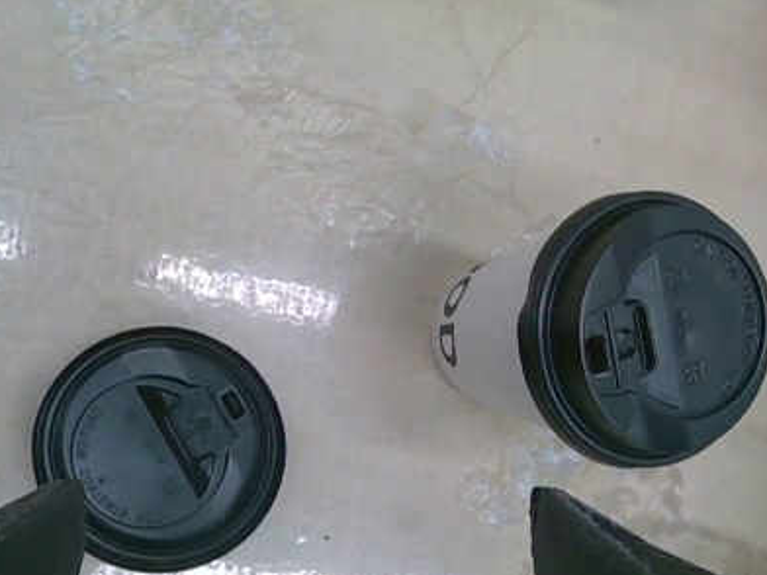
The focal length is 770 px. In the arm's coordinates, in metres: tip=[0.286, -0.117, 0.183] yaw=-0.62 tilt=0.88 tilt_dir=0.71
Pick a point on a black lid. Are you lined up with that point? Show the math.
Black lid: pixel (163, 419)
Spot straight below the gripper: (208, 438)
Gap right in the image ~ -0.017 m
Gap up in the image ~ 0.008 m
Image right, in the arm's axes = (cos(yaw), sin(yaw)) = (cos(-0.62), sin(-0.62)) = (0.814, -0.581)
Image up, in the arm's axes = (-sin(yaw), cos(yaw)) = (0.581, 0.814)
Move = gap right * image right + gap up * image up = -0.017 * (0.814, -0.581) + 0.008 * (0.581, 0.814) = (-0.009, 0.016) m
New position = tip + move = (0.286, -0.117) + (-0.009, 0.016) = (0.277, -0.101) m
Length of the move = sqrt((-0.009)**2 + 0.016**2) = 0.018 m
Lined up (within 0.02 m)? 0.018 < 0.02, so yes
